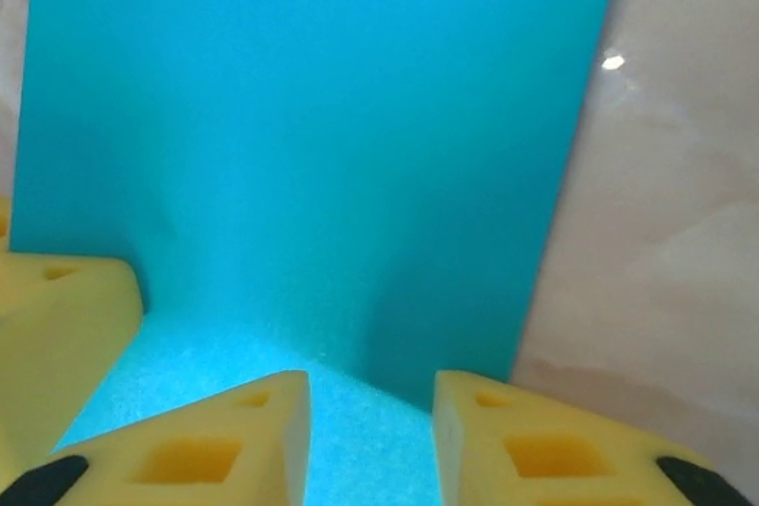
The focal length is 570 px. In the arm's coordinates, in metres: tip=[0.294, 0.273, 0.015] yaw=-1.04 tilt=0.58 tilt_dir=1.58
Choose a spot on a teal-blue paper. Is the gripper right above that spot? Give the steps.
Teal-blue paper: pixel (310, 45)
Going straight down, the gripper lands at: (387, 384)
Offset right in the image ~ -0.012 m
Offset up in the image ~ 0.056 m
Image right, in the arm's axes = (cos(yaw), sin(yaw)) = (cos(-1.04), sin(-1.04)) = (0.506, -0.862)
Image up, in the arm's axes = (-sin(yaw), cos(yaw)) = (0.862, 0.506)
Move = offset right * image right + offset up * image up = -0.012 * (0.506, -0.862) + 0.056 * (0.862, 0.506) = (0.042, 0.039) m
Target = tip + move = (0.294, 0.273) + (0.042, 0.039) = (0.336, 0.312) m
Distance to move = sqrt(0.042**2 + 0.039**2) = 0.057 m
Lined up (within 0.02 m)? 0.057 >= 0.02, so no
